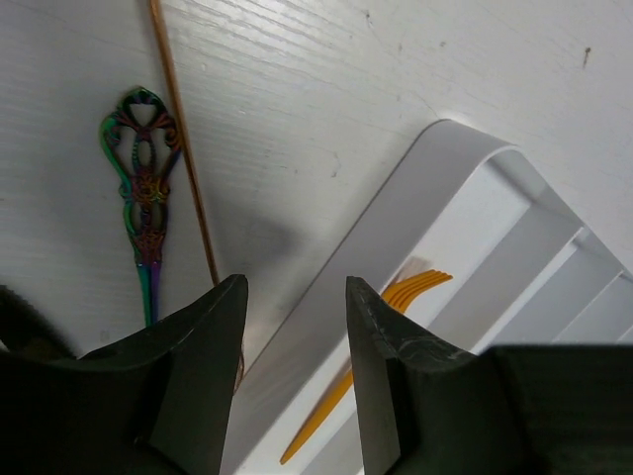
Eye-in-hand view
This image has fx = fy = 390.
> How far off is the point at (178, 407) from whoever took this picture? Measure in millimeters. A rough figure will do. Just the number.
78
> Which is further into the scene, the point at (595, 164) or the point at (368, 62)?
point at (595, 164)
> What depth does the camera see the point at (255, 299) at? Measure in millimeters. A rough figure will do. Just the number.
187
